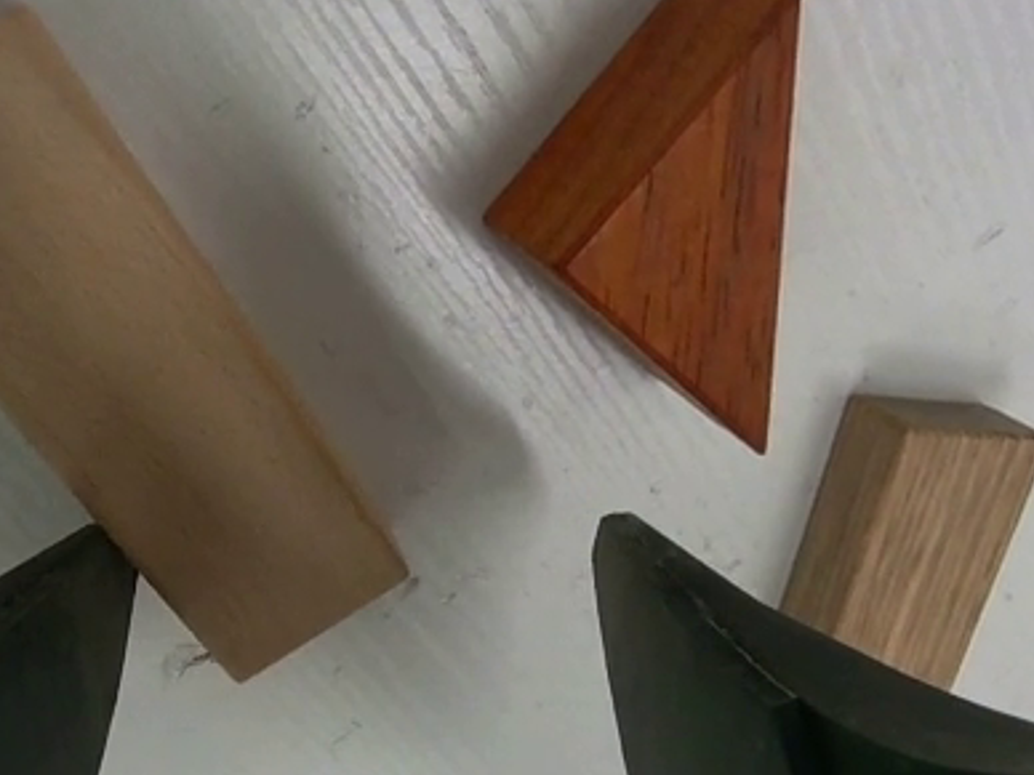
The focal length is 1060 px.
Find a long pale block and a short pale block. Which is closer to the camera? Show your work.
Long pale block: pixel (89, 328), depth: about 12.6 cm
Short pale block: pixel (915, 520), depth: about 17.0 cm
Depths: 12.6 < 17.0
Closer to the camera: long pale block
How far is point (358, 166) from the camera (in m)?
0.141
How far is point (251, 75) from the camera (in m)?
0.133
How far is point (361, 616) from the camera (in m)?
0.168
